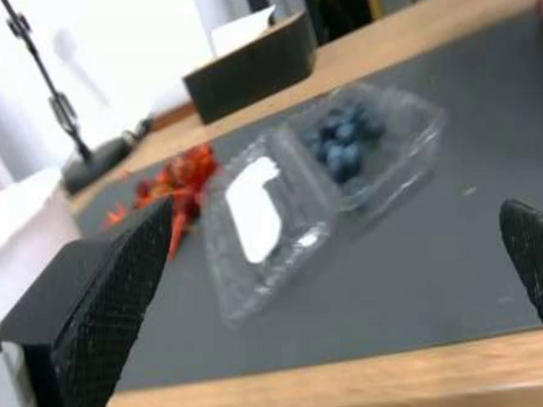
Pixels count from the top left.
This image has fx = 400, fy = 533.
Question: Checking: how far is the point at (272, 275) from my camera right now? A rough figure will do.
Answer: 304 mm.

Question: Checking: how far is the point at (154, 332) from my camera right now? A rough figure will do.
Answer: 352 mm.

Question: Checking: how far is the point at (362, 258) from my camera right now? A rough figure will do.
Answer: 294 mm.

